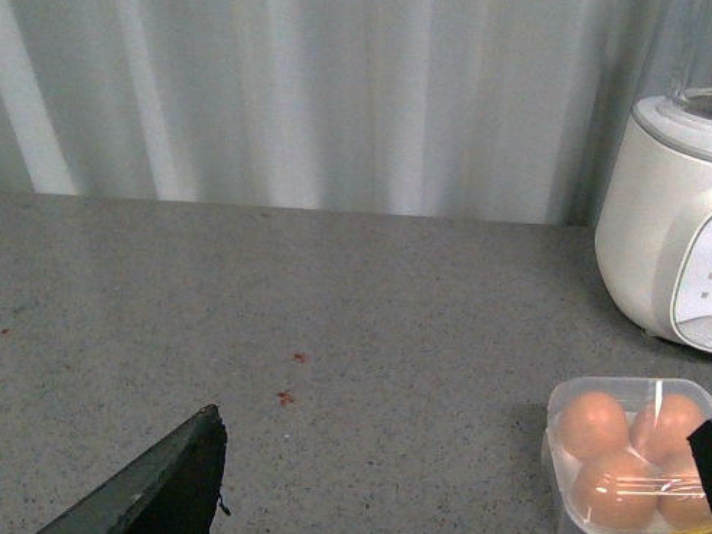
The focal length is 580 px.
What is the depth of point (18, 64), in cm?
64.2
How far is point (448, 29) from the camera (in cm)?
59.1
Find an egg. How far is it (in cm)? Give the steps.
Position in the image: (613, 488)
Endpoints: (572, 490), (654, 490)
Span in the image = 654 - 572 = 82 px
Physical span ≈ 4.0 cm
Depth = focal length * physical span / span in the image = 580 * 4.0 / 82 = 28.3 cm
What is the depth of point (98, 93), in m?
0.654
